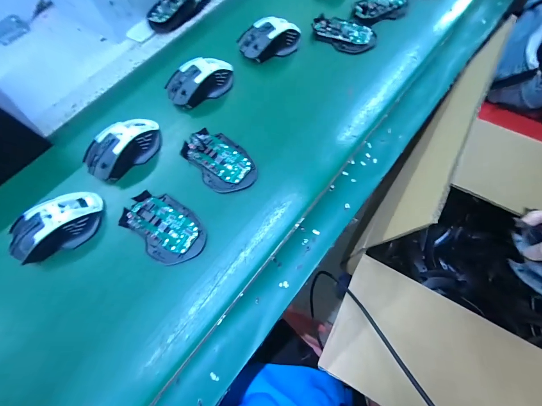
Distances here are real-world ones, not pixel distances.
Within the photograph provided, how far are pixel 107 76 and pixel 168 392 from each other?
49.9 centimetres

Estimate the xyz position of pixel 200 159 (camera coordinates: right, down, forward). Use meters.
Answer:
(-0.101, -0.062, 0.362)

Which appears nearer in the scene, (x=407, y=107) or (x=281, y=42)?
(x=407, y=107)

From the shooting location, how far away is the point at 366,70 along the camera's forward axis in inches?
16.79

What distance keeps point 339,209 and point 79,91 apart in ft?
1.570

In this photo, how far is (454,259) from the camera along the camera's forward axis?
540 millimetres

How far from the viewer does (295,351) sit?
420mm

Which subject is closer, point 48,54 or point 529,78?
point 48,54

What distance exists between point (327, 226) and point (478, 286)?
0.416 m

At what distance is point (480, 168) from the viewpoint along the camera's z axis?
495 millimetres

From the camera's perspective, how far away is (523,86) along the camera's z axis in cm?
64.4

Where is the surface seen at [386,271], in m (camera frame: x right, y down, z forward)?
(0.184, 0.109, 0.402)

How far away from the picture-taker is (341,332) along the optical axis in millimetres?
352

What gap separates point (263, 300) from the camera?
0.979ft

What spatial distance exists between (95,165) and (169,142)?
105 mm

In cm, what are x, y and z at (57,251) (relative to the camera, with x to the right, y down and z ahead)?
(-27.3, 6.3, 32.4)

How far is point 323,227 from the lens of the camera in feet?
1.074

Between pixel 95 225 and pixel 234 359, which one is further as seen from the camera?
pixel 95 225

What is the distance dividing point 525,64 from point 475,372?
728 mm

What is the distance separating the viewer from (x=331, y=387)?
37.3 cm

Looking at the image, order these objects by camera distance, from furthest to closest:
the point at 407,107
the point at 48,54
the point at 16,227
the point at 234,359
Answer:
the point at 48,54 > the point at 407,107 > the point at 16,227 > the point at 234,359

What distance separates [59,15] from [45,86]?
162 mm

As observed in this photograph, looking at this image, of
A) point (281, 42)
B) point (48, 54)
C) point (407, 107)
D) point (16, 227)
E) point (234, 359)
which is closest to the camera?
point (234, 359)
